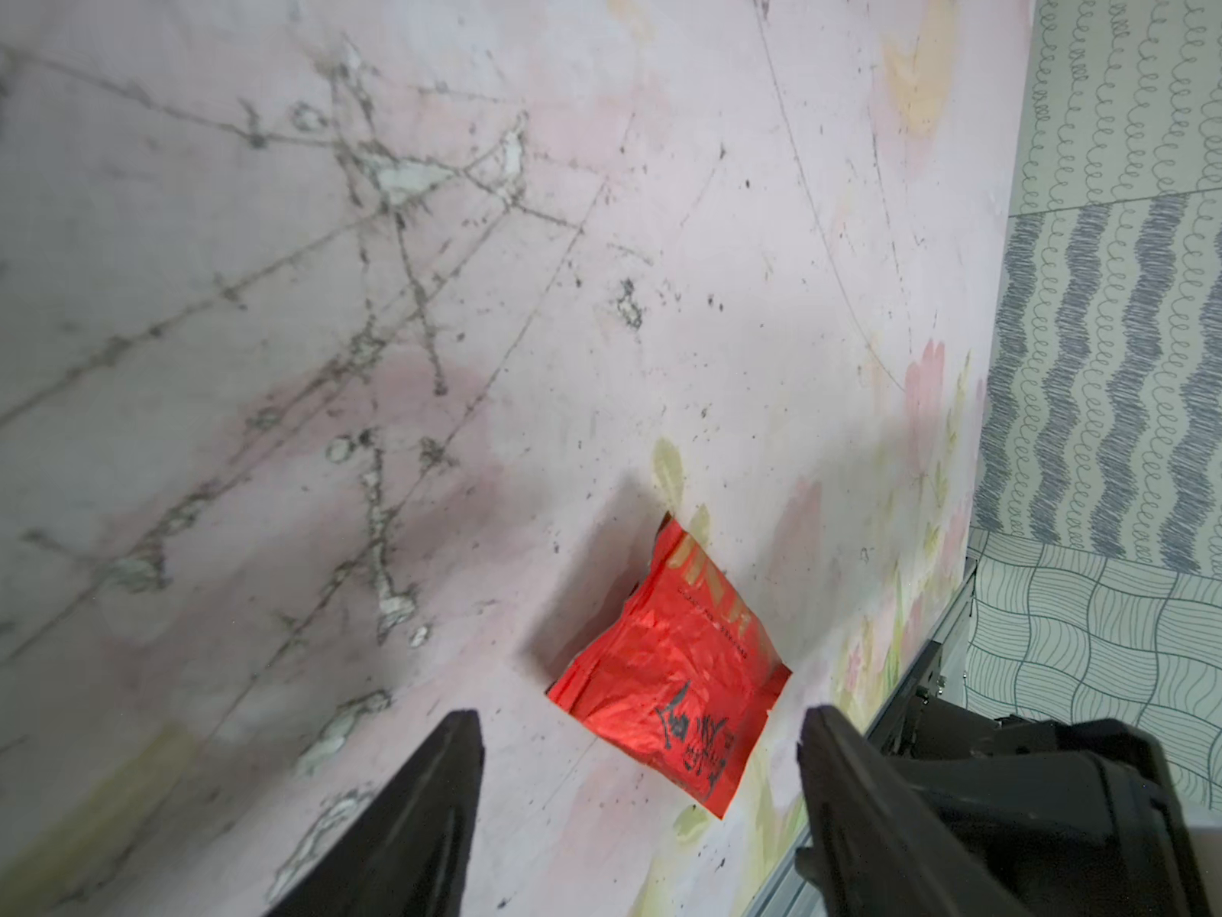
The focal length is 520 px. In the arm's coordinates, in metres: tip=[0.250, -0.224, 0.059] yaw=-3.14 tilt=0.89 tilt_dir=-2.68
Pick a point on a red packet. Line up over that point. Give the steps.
Red packet: at (674, 685)
Spot straight below the gripper: (505, 654)
Error right in the image ≈ 0.040 m
Error up in the image ≈ -0.017 m
Image right, in the arm's axes = (cos(yaw), sin(yaw)) = (cos(-3.14), sin(-3.14)) = (-1.000, -0.002)
Image up, in the arm's axes = (-sin(yaw), cos(yaw)) = (0.002, -1.000)
Move = error right × image right + error up × image up = 0.040 × (-1.000, -0.002) + (-0.017) × (0.002, -1.000) = (-0.040, 0.017) m
Goal = tip + move = (0.250, -0.224) + (-0.040, 0.017) = (0.210, -0.207) m
Distance to move = √((-0.040)² + 0.017²) = 0.043 m
Already lined up (within 0.02 m)? 0.043 ≥ 0.02, so no
